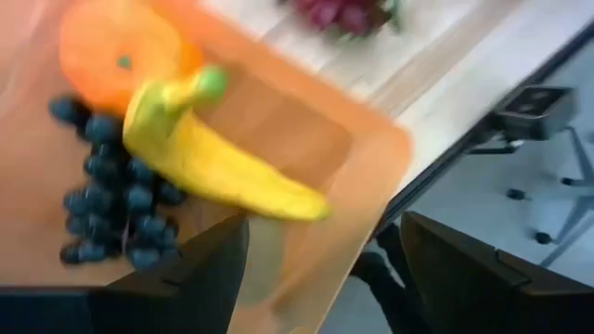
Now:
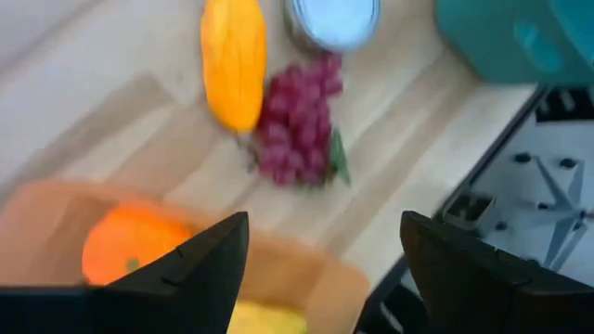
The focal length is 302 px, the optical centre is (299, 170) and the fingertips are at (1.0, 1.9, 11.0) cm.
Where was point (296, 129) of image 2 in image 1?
out of view
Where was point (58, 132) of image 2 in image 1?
out of view
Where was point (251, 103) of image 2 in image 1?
out of view
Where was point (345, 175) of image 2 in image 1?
[397, 24]
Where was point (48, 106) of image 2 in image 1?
out of view
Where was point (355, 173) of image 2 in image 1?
[411, 28]
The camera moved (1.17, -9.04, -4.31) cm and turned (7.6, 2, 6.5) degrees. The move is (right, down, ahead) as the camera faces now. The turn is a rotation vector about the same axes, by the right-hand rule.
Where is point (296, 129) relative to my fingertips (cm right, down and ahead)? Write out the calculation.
In image 1: out of view, so can't triangulate
Depth by eye ≈ 24.5 cm
Right of the camera = (x - centre x) * depth / focal length = (296 - 299) * 24.5 / 302 = -0.2 cm
Down from the camera = (y - centre y) * depth / focal length = (129 - 170) * 24.5 / 302 = -3.3 cm
Offset = (right, down, depth) - fingertips = (-0.2, -3.3, 24.5) - (1.0, 1.9, 11.0) = (-1.2, -5.2, 13.5) cm
Would closing now pinch that exact spot? no
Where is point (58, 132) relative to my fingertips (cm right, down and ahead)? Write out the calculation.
In image 1: out of view, so can't triangulate
Depth by eye ≈ 22.4 cm
Right of the camera ≈ -18.2 cm
Down from the camera ≈ -2.9 cm
Offset = (right, down, depth) - fingertips = (-18.2, -2.9, 22.4) - (1.0, 1.9, 11.0) = (-19.2, -4.8, 11.4) cm
Would closing now pinch that exact spot? no
